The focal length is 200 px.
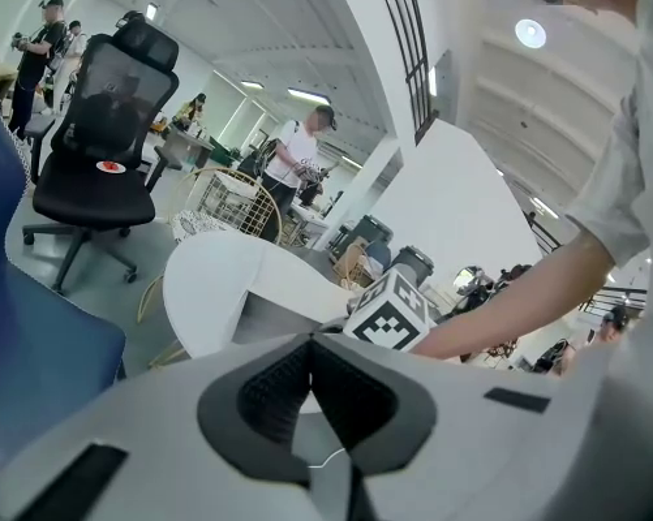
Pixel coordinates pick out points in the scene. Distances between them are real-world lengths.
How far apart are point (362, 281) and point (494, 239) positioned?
2.568 meters

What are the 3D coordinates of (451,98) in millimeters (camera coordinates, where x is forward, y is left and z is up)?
(3703, -3391, 4109)

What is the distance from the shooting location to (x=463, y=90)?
131.82 inches

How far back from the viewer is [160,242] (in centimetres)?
114.0

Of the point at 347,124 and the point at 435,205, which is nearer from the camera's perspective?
the point at 435,205

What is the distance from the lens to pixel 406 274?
2.460m

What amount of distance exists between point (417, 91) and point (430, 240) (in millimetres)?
2656

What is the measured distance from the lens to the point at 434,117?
3.422 m

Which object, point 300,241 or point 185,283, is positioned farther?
point 300,241

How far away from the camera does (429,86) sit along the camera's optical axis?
262.1 centimetres

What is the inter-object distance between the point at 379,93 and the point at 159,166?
250.7cm

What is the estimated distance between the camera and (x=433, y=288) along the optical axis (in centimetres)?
315.6

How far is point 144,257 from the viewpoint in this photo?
3.054ft

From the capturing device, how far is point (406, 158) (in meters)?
3.489

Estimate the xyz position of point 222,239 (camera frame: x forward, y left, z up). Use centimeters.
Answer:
(45.3, 26.2, 5.1)

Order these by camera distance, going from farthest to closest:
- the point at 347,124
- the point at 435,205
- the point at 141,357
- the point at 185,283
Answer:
the point at 347,124 > the point at 435,205 > the point at 141,357 > the point at 185,283

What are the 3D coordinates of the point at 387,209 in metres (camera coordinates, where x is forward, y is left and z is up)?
(3.710, -1.212, 0.993)

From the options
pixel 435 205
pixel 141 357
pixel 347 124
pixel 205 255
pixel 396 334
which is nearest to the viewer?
pixel 396 334

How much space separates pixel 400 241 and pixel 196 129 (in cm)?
418.9

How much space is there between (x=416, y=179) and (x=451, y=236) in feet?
4.202

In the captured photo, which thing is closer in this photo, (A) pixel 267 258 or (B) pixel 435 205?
(A) pixel 267 258

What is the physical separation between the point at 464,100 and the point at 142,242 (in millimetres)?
7111

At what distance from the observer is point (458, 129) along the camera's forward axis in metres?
3.117
